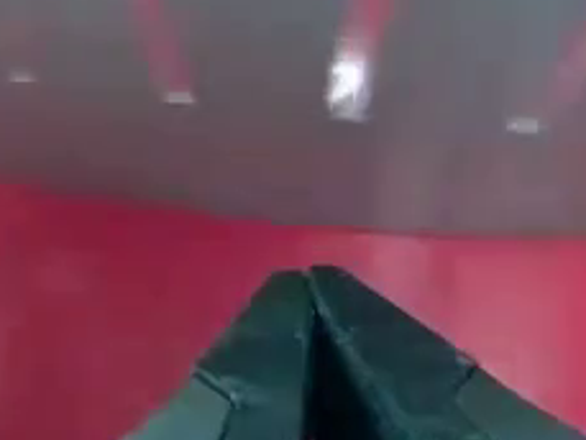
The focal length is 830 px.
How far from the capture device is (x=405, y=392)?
0.233ft

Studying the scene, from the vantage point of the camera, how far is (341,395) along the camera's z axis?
0.273ft

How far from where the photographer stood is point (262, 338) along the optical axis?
8.1 cm

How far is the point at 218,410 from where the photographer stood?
0.219 ft

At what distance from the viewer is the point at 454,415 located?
6.7cm

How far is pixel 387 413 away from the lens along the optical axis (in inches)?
2.73

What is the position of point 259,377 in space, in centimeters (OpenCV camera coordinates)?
(-0.3, 1.4, 7.3)

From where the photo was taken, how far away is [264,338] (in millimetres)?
81

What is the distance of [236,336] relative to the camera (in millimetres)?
81

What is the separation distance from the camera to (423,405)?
0.069 metres
